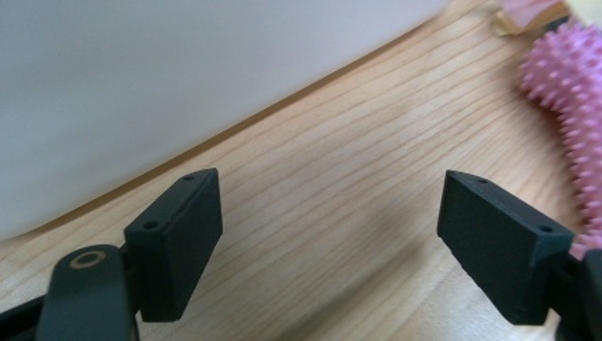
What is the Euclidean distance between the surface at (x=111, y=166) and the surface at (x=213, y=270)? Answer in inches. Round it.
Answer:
2
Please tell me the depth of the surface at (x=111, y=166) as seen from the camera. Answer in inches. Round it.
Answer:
4
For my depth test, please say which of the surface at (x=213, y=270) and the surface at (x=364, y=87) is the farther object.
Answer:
surface at (x=364, y=87)
